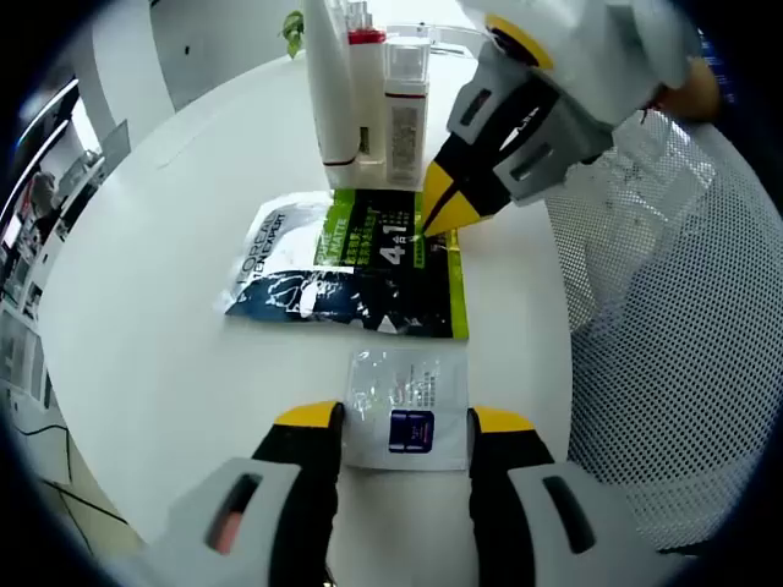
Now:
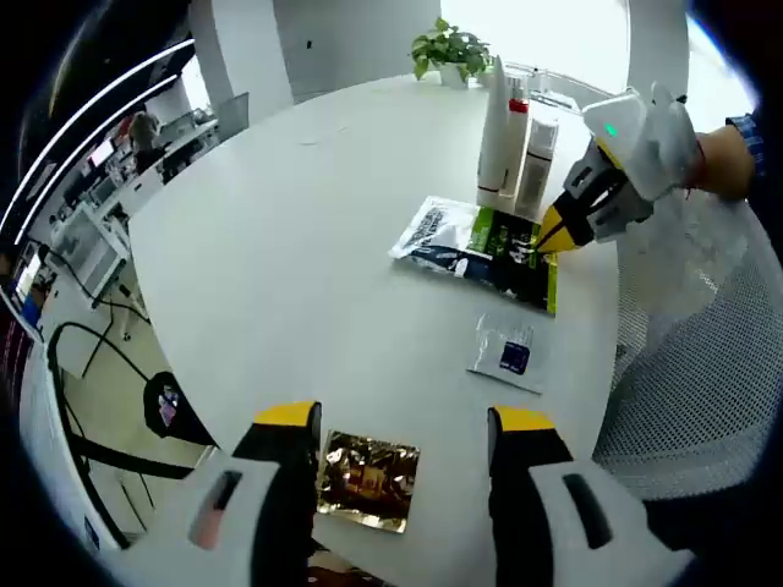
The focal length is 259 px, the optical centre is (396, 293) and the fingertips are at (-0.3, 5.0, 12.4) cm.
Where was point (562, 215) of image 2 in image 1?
[452, 175]
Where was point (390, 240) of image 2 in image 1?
[219, 282]
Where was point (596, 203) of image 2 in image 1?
[507, 144]
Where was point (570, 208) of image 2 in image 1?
[464, 160]
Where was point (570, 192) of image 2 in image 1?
[460, 135]
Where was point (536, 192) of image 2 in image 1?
[411, 147]
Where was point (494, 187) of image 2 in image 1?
[347, 157]
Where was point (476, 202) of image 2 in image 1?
[329, 185]
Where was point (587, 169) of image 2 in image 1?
[484, 93]
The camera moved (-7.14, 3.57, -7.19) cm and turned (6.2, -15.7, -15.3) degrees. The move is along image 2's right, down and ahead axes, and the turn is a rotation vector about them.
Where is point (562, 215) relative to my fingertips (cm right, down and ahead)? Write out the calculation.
In image 1: (452, 175)
Lens distortion: too large to triangulate
Depth by eye ≈ 19.6 cm
Right of the camera ≈ 15.3 cm
Down from the camera ≈ -7.2 cm
From the fingertips = (right, down, depth) - fingertips = (15.3, -7.2, 19.6) - (-0.3, 5.0, 12.4) = (15.6, -12.2, 7.2) cm
Would closing now pinch that exact spot? no
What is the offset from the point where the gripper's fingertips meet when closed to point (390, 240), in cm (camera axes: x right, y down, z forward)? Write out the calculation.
In image 1: (219, 282)
Lens distortion: too large to triangulate
Depth by eye ≈ 26.2 cm
Right of the camera = (x - centre x) * depth / focal length = (390 - 396) * 26.2 / 259 = -0.6 cm
Down from the camera = (y - centre y) * depth / focal length = (240 - 293) * 26.2 / 259 = -5.4 cm
From the fingertips = (right, down, depth) - fingertips = (-0.6, -5.4, 26.2) - (-0.3, 5.0, 12.4) = (-0.3, -10.4, 13.8) cm
Would closing now pinch that exact spot? no
